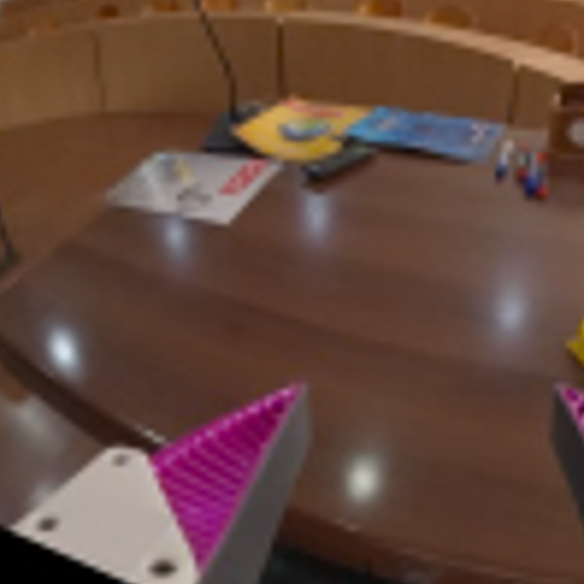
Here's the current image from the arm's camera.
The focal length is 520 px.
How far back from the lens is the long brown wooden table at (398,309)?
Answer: 58.4 cm
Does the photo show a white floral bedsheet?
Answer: no
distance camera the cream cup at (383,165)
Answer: cream cup not found
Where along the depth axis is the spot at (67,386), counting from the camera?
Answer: 54.1 cm
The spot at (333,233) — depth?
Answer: 72.4 cm
